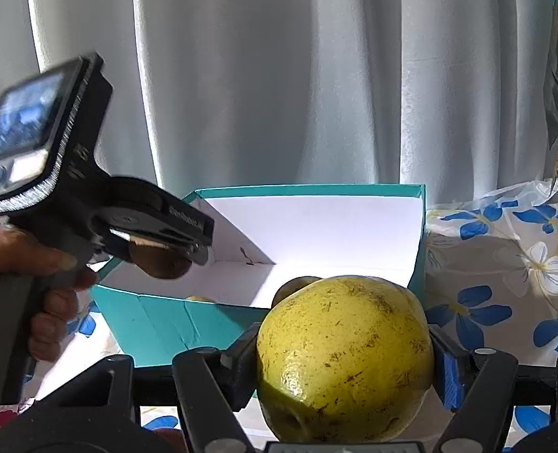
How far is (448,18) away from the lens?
426mm

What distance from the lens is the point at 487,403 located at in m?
0.063

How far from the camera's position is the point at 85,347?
0.434 metres

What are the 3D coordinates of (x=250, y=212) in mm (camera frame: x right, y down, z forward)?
(-35, -17, 488)

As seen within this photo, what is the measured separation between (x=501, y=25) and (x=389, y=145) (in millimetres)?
236

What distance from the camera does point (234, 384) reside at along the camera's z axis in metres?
0.097

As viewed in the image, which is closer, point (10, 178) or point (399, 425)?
point (399, 425)

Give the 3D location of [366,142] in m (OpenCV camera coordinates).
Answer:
(0.117, -0.116, 0.533)

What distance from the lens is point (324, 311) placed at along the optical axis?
0.104 m

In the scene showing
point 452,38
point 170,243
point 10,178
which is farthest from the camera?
point 452,38

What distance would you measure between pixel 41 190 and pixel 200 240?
0.122 metres

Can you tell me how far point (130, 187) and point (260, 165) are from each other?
341mm

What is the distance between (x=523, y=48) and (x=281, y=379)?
545 mm

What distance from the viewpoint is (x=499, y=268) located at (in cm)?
40.5

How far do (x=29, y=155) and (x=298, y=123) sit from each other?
40.6 cm

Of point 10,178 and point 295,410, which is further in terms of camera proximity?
point 10,178

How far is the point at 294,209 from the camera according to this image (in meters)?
0.461

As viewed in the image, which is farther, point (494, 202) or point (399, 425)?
point (494, 202)

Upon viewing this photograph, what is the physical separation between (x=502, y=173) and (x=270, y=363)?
56.0cm

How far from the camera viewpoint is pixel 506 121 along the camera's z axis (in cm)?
49.2

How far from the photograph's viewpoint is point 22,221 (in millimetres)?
179

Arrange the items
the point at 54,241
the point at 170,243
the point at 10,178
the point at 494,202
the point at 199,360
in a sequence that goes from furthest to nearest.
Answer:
the point at 494,202 > the point at 170,243 > the point at 54,241 > the point at 10,178 > the point at 199,360

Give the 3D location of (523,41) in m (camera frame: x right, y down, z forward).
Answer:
(0.319, -0.258, 0.426)
